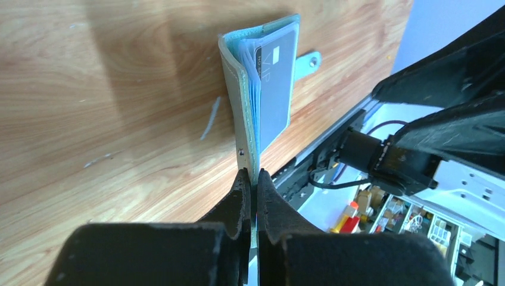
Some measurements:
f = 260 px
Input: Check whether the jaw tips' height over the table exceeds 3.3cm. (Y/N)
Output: Y
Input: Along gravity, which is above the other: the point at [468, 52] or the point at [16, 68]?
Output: the point at [468, 52]
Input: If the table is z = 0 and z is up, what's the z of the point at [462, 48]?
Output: 12.4cm
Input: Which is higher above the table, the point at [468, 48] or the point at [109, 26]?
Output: the point at [468, 48]
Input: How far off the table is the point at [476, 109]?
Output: 14.0cm
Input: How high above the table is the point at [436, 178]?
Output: 15.7cm
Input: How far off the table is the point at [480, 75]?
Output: 13.7cm
